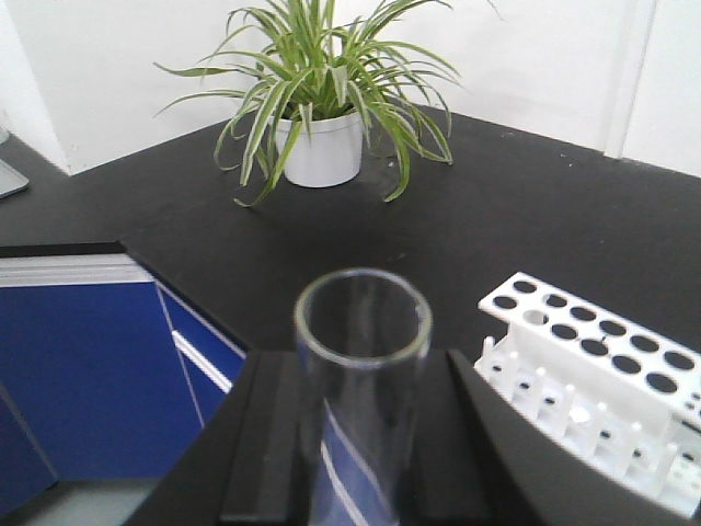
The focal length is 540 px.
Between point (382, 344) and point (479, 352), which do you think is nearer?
point (382, 344)

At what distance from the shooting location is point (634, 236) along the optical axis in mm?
765

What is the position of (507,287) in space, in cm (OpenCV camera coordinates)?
(15.7, 4.3, 54.7)

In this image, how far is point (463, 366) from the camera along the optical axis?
4.20 inches

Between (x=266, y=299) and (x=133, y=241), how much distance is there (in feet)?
0.89

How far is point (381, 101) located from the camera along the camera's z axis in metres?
0.84

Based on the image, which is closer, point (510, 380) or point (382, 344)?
point (382, 344)

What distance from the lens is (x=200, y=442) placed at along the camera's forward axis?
8.6 centimetres

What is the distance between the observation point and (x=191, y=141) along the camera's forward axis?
3.708 ft

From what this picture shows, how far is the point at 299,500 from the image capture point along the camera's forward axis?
0.272ft

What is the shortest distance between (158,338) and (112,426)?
306mm

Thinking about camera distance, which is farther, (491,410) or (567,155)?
(567,155)

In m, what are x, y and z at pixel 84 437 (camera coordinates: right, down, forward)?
(-0.571, 0.415, 1.171)

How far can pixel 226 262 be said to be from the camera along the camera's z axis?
76.7cm

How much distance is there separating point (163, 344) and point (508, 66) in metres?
0.84

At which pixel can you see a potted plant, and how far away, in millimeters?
[318, 77], 813 millimeters

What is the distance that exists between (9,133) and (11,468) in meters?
0.73

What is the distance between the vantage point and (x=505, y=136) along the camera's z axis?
1.07 meters
